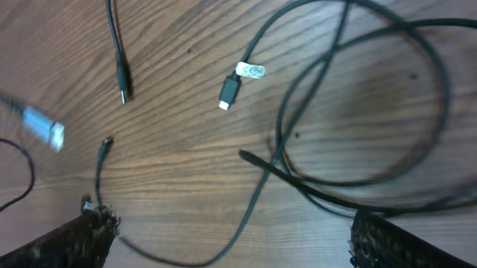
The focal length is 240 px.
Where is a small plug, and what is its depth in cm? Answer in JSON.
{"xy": [231, 86], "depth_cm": 19.3}
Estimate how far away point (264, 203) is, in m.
0.22
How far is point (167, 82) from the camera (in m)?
0.22
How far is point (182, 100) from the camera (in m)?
0.22
